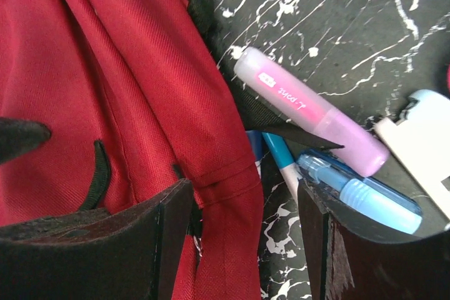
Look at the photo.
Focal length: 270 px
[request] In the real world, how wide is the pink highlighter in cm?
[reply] about 2.3 centimeters
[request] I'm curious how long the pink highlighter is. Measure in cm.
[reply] about 11.7 centimeters
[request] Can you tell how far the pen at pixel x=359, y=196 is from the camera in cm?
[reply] about 17.3 centimeters
